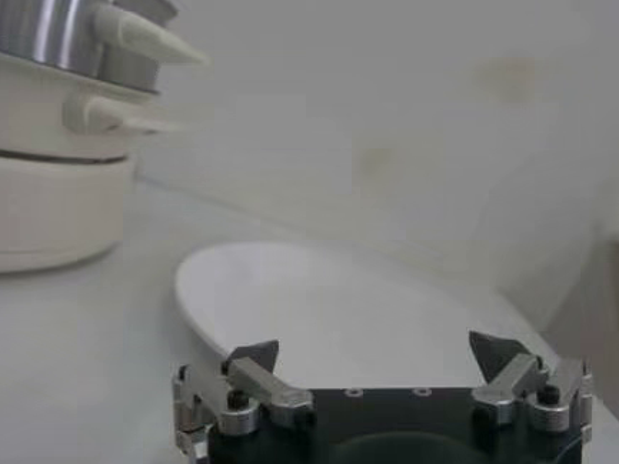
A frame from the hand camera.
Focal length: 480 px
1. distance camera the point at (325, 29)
About 68.9 cm
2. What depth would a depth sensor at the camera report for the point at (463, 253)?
About 72.7 cm
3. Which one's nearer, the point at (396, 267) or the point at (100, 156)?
The point at (100, 156)
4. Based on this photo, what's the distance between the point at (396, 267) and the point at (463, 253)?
About 11.7 cm
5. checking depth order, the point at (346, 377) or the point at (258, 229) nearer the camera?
The point at (346, 377)
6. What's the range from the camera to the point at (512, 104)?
About 67.5 cm
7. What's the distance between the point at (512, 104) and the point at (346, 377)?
About 52.3 cm
